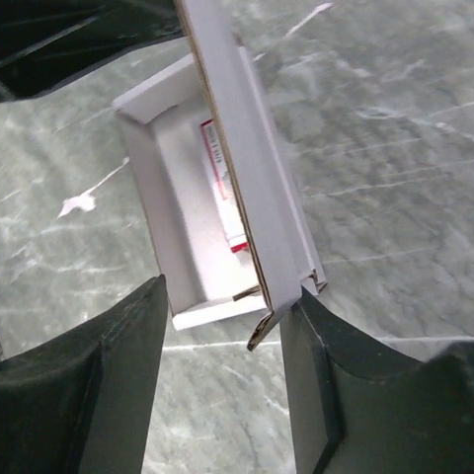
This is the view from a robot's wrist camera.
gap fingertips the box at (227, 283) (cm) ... 9.3
